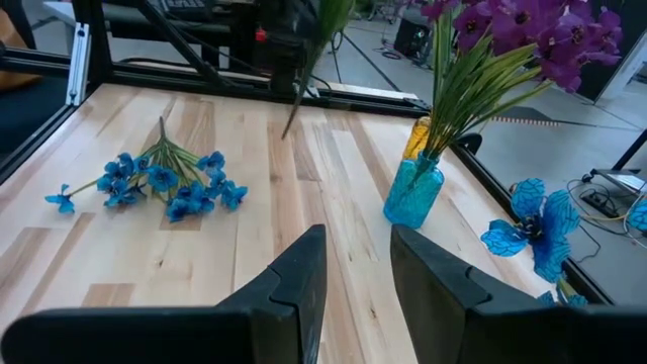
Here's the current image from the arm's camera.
Q1. Identify whichever of the teal vase at (414, 192) and point (396, 109) lies farther from the camera.
A1. point (396, 109)

Q2. Between point (396, 109) and the teal vase at (414, 192), how far is it? Round it. Don't use digits.
A2. sixteen inches

Q3. is point (457, 151) behind point (11, 31) depth-wise
(yes/no)
A3. no

Q4. Figure out whether point (270, 85) or point (529, 35) is nearer the camera.
A4. point (529, 35)

Q5. Estimate how far point (121, 301) lies from point (270, 85) in the physical scene. Round it. Don't use digits.
A5. twenty-two inches

